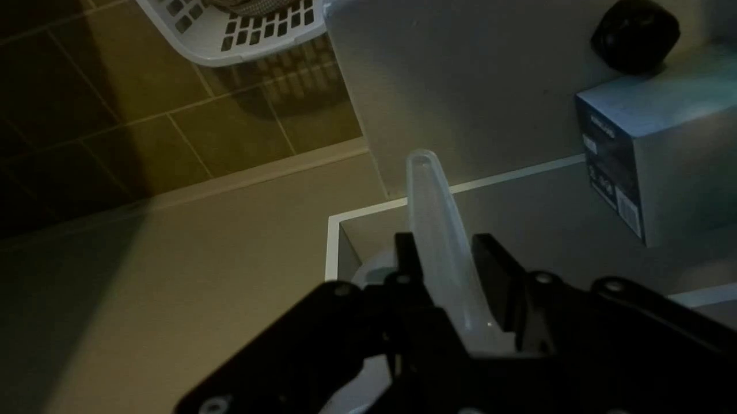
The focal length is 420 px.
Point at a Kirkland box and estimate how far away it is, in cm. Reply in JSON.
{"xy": [656, 119], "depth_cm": 30.9}
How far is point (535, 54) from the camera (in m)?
0.371
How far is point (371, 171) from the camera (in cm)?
126.7
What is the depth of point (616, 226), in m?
0.486
